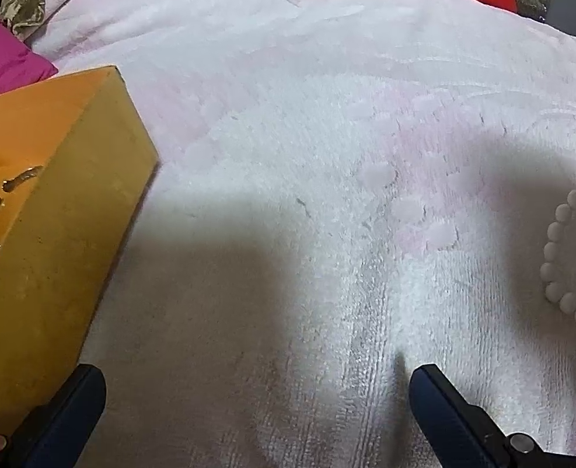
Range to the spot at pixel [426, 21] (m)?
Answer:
0.327
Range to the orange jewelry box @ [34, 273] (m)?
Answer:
0.099
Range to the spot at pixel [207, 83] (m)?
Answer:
0.245
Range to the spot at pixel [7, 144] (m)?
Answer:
0.183
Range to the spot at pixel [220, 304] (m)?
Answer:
0.142
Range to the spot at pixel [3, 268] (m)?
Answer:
0.085
